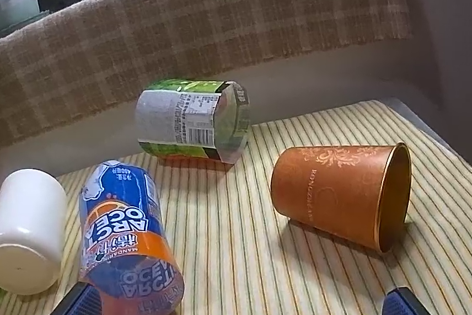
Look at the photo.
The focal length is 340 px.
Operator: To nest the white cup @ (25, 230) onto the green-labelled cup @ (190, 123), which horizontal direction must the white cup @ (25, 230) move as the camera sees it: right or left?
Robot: right
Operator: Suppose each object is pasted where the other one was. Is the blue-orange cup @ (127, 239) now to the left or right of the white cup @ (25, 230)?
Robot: left
